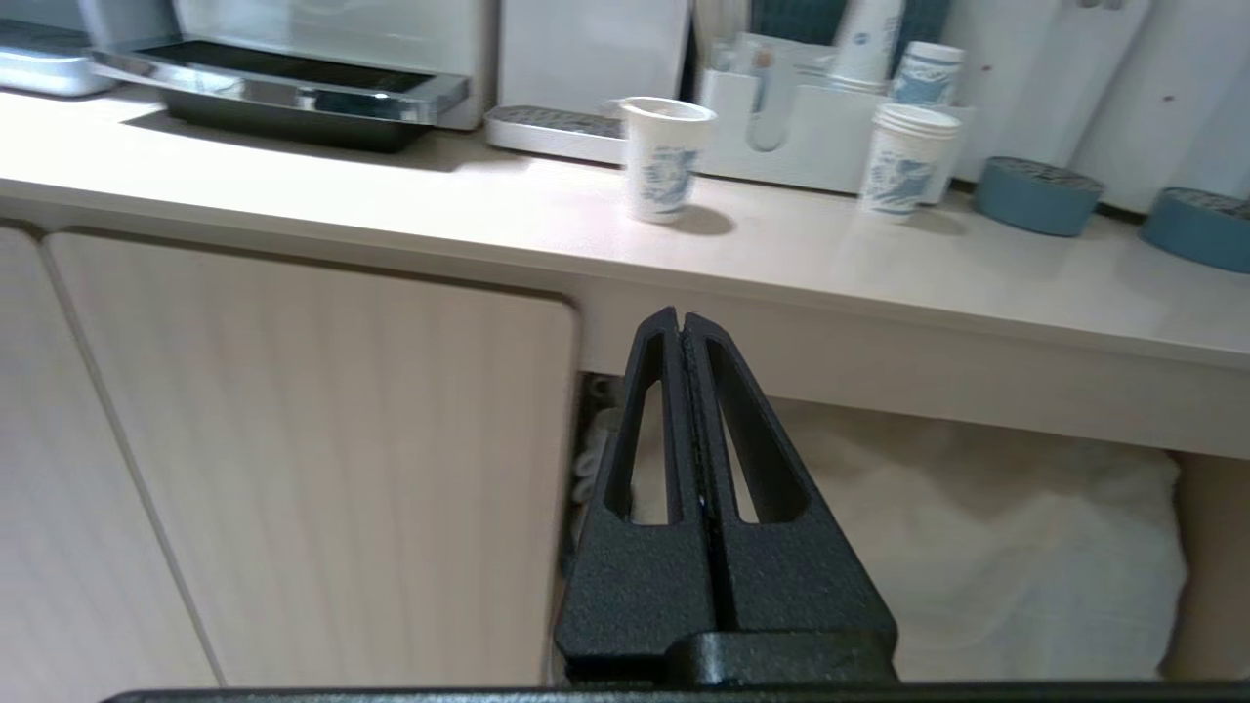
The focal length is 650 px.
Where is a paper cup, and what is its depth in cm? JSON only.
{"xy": [666, 123], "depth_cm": 49.6}
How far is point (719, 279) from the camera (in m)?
0.481
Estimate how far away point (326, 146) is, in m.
0.603
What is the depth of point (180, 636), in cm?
76.4
